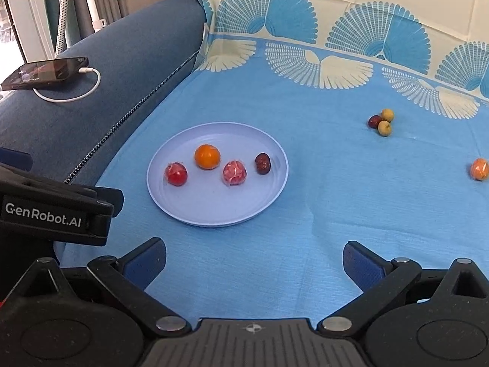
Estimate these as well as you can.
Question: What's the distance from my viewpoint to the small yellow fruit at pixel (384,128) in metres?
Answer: around 0.465 m

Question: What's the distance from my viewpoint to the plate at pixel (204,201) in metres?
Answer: around 0.378 m

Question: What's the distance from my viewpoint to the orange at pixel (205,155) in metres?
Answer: around 0.405 m

